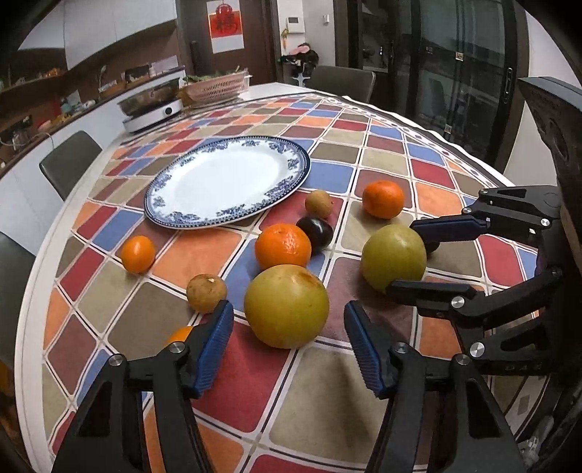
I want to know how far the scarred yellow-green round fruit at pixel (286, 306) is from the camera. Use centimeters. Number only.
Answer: 10.5
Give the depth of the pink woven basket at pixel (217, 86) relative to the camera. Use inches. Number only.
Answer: 23.0
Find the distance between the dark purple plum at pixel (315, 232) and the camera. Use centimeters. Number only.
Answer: 16.7
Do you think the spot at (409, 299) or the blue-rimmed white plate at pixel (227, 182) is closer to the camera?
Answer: spot at (409, 299)
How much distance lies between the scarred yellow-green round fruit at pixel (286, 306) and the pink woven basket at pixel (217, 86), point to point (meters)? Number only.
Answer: 0.782
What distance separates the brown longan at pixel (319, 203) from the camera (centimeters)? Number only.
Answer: 19.1
